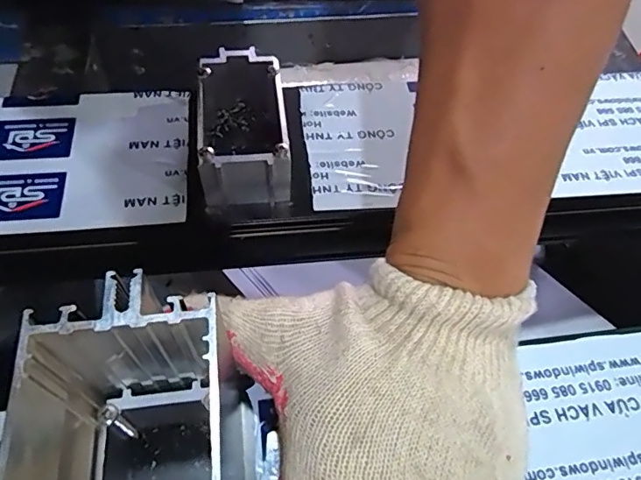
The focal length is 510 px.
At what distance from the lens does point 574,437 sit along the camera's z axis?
221 millimetres

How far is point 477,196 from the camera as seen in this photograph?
18.8 cm

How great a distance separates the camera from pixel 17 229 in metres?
0.26

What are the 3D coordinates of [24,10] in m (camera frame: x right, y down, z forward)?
(-0.247, -0.191, 0.427)

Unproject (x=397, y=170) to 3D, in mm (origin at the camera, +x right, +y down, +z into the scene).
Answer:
(44, -40, 292)

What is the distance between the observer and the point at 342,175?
0.29 meters

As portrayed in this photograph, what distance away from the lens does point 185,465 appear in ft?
0.68

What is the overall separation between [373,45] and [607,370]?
0.37m

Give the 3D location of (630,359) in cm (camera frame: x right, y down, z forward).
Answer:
(14.6, 5.6, 24.1)

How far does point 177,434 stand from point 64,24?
387 mm

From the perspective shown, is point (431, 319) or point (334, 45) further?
point (334, 45)

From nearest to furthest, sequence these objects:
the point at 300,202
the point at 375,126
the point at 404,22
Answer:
the point at 300,202 → the point at 375,126 → the point at 404,22

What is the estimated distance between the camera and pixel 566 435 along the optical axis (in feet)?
0.72

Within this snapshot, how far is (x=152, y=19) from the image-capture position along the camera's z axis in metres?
0.45

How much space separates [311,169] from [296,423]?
0.499 ft

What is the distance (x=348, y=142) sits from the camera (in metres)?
0.30

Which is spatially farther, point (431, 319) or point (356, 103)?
point (356, 103)

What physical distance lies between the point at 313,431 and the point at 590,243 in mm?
298

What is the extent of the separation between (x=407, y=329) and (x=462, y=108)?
83 mm

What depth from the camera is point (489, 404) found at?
0.619 ft

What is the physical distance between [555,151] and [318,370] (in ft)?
0.41

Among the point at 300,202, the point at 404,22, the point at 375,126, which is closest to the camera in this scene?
the point at 300,202

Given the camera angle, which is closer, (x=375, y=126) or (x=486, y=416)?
(x=486, y=416)
